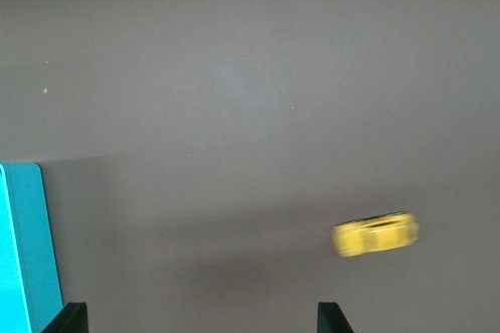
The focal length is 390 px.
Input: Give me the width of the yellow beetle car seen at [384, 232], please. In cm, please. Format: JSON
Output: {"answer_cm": 4.9}
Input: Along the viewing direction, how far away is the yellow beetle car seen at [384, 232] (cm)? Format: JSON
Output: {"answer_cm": 56.0}
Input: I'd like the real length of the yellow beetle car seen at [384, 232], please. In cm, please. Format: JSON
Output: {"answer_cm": 12.4}
